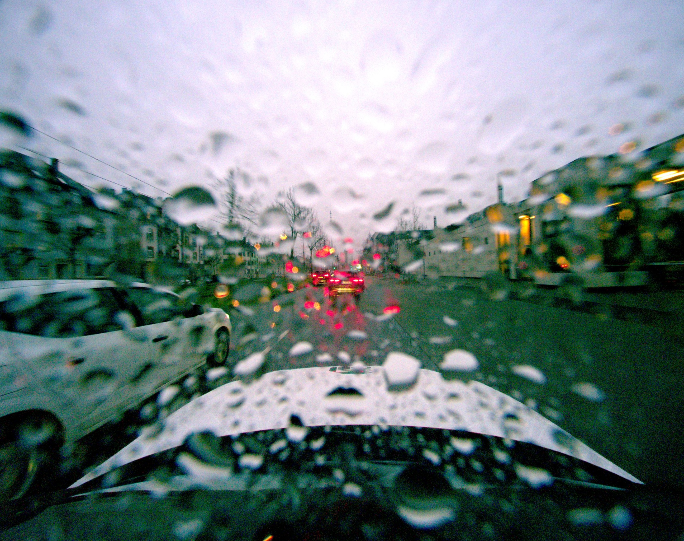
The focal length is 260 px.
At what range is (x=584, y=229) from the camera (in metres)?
10.7

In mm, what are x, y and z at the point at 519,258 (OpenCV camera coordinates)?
(12861, -783, 18991)

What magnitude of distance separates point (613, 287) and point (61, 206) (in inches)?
1093

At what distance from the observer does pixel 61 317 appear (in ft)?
6.61

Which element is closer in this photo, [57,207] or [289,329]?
[289,329]

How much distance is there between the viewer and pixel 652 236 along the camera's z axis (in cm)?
1058

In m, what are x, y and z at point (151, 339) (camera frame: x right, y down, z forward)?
(-2.08, 0.74, 2.73)

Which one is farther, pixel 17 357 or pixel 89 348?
pixel 89 348

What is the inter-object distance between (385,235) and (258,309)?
29554 mm

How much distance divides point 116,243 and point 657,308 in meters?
63.9

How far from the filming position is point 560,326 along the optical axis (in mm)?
5602

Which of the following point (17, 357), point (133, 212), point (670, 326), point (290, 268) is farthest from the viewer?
point (133, 212)

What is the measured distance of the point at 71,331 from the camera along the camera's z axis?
2059 millimetres

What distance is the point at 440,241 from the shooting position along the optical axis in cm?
3503

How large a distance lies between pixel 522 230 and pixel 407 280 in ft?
35.4

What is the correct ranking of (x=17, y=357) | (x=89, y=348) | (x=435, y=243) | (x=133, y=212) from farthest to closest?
(x=133, y=212) > (x=435, y=243) > (x=89, y=348) > (x=17, y=357)

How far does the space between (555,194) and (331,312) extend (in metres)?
12.0

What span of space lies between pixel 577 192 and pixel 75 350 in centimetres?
1545

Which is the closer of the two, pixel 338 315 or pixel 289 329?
pixel 289 329

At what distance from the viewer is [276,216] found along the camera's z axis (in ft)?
83.8

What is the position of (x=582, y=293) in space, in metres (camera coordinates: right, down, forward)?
(9.26, 0.94, 10.06)

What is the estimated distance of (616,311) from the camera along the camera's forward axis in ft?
22.0

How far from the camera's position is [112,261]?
39.4 meters
